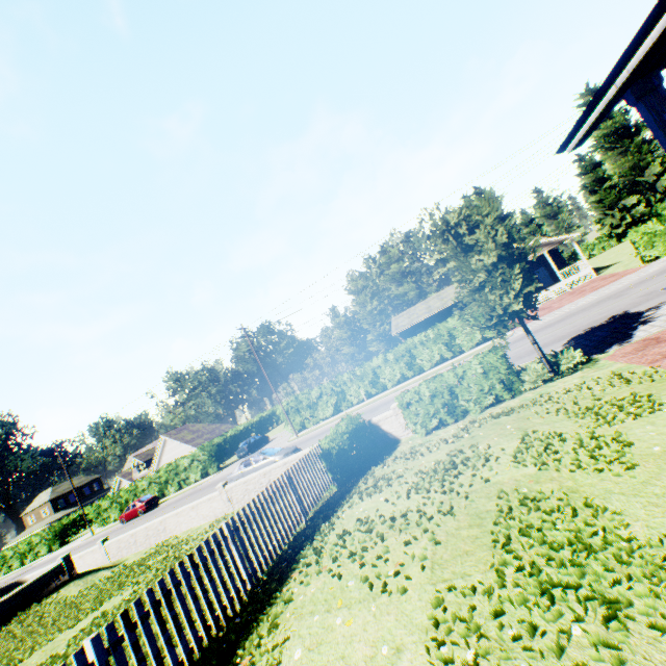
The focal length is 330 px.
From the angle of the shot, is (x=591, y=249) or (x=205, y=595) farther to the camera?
(x=591, y=249)

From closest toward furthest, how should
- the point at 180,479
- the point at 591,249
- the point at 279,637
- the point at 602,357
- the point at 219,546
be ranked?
the point at 279,637
the point at 219,546
the point at 602,357
the point at 180,479
the point at 591,249

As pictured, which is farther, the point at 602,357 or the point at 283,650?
the point at 602,357

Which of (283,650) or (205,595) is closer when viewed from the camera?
(283,650)

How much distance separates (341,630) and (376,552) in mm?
1283

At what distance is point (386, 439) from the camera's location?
1388 centimetres

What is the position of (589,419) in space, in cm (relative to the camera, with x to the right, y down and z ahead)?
(484, 164, 628)

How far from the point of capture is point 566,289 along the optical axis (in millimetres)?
32562

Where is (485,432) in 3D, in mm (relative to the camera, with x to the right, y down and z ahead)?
(3695, 2408, 8070)

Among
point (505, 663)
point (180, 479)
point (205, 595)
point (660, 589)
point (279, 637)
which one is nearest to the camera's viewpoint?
point (505, 663)

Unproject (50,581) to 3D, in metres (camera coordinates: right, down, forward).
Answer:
(-13.97, 12.27, 16.47)

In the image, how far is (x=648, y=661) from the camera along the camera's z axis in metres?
2.36

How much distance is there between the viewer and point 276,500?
7629 mm

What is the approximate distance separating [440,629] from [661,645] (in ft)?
5.35

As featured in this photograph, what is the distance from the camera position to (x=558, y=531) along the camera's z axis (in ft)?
12.2

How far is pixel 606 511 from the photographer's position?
158 inches

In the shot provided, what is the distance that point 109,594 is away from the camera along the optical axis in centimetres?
1145

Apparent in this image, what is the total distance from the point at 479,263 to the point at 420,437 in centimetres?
647

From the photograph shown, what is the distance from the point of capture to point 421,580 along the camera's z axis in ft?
12.7

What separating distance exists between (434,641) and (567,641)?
1132 mm

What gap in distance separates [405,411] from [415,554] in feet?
27.9

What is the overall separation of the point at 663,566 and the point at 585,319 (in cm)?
1786

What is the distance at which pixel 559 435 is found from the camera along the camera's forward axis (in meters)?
5.77
